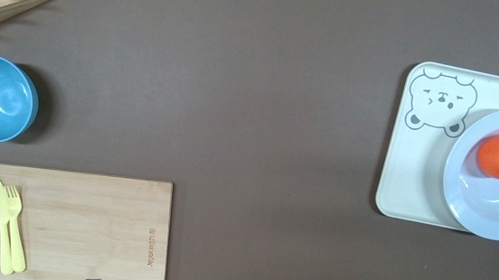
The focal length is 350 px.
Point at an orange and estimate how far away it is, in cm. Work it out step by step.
Pixel: (495, 153)
Opposite edges: (495, 135), (495, 177)
Apparent span = 177 - 135 = 42 px
Actual span ~ 6.8 cm
Distance from the camera = focal length * actual span / apparent span = 350 * 6.8 / 42 = 56.7 cm
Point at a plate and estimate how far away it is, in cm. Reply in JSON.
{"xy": [480, 200], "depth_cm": 60.9}
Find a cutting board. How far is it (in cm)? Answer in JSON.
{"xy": [88, 225], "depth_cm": 61.1}
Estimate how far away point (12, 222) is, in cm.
60.6
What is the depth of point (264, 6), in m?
0.571
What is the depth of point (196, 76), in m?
0.588
